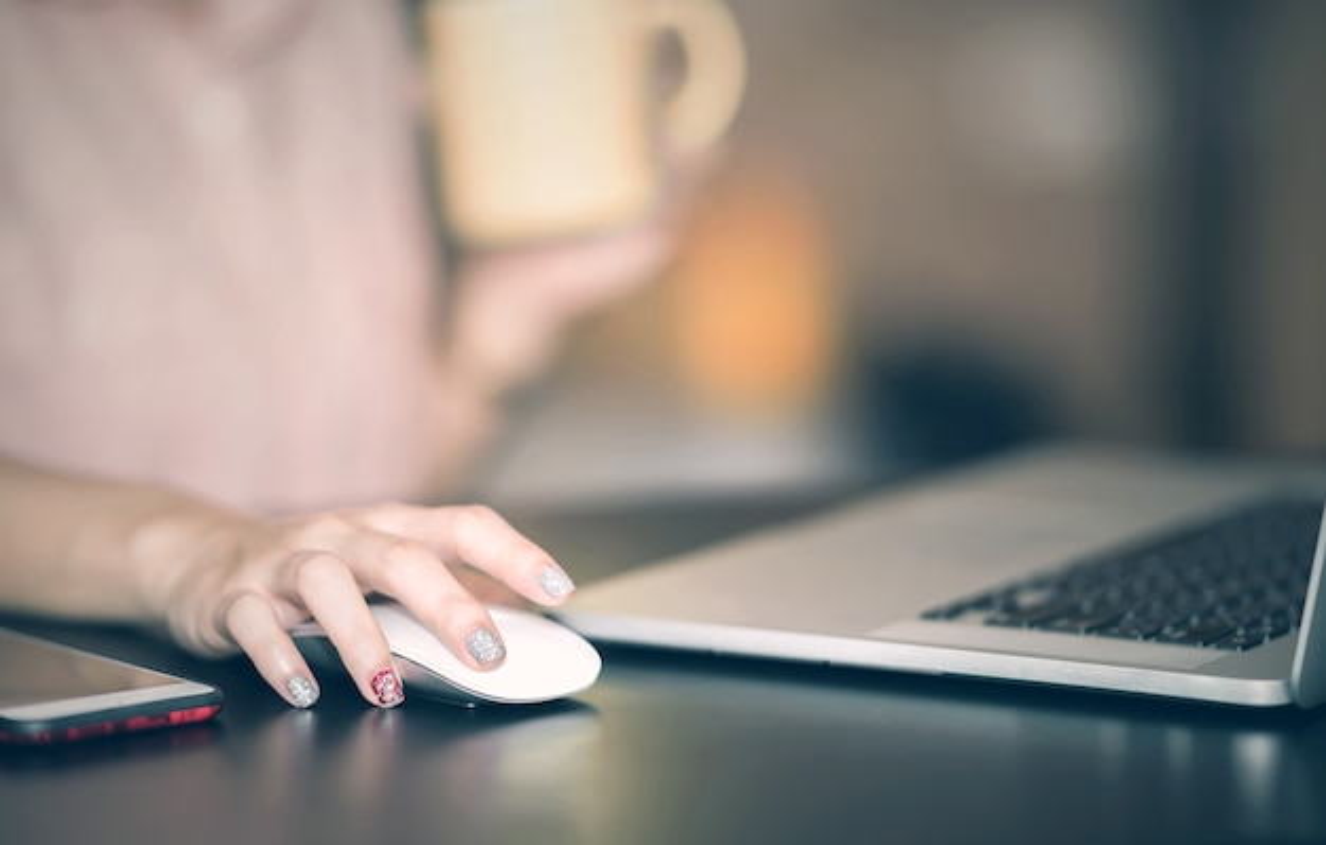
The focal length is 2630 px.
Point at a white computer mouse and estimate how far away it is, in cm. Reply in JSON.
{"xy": [462, 685], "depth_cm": 80.4}
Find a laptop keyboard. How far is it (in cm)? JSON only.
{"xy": [1174, 585], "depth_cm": 92.1}
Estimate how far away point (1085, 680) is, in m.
0.800
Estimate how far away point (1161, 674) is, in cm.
78.8
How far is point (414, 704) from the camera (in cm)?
83.2
